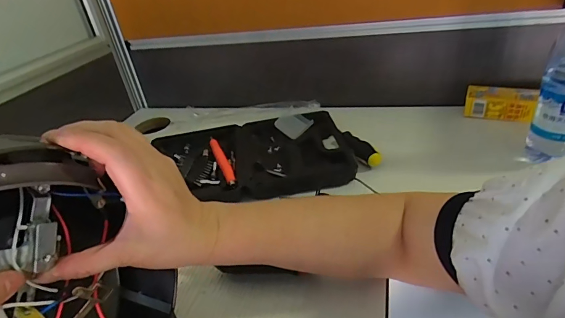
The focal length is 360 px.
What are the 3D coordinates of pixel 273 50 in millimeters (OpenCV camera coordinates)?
(-18, -216, 714)

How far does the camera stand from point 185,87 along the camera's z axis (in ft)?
2.83

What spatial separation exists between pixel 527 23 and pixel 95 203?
0.68m

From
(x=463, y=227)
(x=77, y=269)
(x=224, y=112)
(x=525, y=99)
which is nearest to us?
(x=77, y=269)

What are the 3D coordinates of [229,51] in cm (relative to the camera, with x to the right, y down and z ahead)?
(-11.1, -22.5, 75.1)

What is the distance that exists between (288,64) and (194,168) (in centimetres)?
28.1

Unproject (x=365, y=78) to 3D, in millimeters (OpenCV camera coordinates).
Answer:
(163, -158, 708)

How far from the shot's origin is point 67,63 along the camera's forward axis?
71.9 centimetres

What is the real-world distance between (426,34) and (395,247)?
463mm

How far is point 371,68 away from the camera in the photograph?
691mm

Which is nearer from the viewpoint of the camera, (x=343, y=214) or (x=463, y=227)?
(x=463, y=227)

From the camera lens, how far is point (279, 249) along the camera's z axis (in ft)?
1.02

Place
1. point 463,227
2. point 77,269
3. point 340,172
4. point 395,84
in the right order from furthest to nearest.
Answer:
point 395,84 > point 340,172 > point 463,227 > point 77,269

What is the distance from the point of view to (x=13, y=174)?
204mm

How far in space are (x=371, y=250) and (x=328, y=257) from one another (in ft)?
0.13

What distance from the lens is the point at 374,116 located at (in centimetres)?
72.7

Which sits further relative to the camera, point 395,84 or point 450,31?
point 395,84

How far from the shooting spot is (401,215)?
13.14 inches

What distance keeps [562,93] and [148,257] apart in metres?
0.51

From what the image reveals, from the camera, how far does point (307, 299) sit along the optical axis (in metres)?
0.38

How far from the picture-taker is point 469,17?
0.60m

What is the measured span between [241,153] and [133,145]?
374mm

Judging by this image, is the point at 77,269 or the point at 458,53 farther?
the point at 458,53
